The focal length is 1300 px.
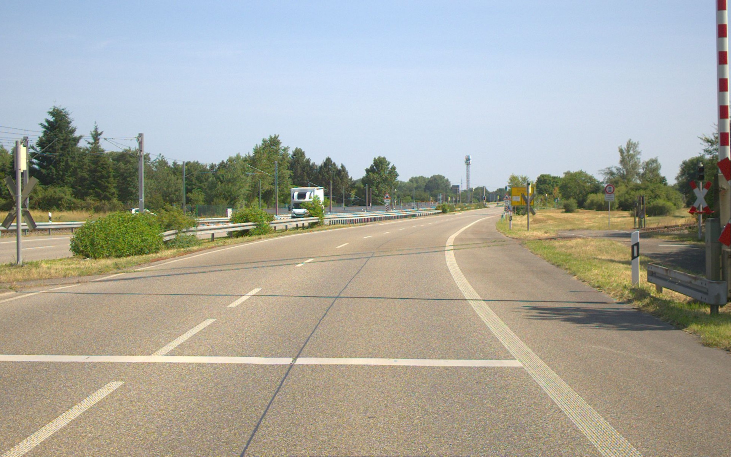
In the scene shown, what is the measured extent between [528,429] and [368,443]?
4.26 ft

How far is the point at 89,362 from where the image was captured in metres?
12.4

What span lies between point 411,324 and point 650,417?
7014mm

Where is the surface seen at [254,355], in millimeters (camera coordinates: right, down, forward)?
(-1085, 1311, 13049)

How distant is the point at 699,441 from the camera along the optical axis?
8596 millimetres

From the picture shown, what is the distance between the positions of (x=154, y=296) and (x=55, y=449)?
42.2 feet

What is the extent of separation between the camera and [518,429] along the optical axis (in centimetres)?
891

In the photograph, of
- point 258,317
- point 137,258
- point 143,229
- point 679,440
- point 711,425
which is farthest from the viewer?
point 143,229

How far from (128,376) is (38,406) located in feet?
5.15

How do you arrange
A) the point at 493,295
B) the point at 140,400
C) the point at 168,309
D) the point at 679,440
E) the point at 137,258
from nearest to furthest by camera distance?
the point at 679,440 < the point at 140,400 < the point at 168,309 < the point at 493,295 < the point at 137,258

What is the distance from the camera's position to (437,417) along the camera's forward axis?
9435 millimetres

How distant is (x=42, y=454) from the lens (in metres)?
7.94

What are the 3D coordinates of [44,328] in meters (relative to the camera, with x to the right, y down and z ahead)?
(-3.84, 1.25, 15.74)

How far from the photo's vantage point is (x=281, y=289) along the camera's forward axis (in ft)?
74.8

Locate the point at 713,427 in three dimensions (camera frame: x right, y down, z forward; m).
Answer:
(2.45, 1.41, 9.11)

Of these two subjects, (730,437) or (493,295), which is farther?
(493,295)

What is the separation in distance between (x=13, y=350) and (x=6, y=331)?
1963 mm

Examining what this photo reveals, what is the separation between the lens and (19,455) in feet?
25.7

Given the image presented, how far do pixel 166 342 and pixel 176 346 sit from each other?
53 centimetres

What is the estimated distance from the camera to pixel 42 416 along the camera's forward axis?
9.23m

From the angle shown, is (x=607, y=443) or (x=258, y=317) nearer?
(x=607, y=443)

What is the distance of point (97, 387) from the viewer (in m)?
10.7

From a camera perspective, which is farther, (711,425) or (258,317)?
(258,317)
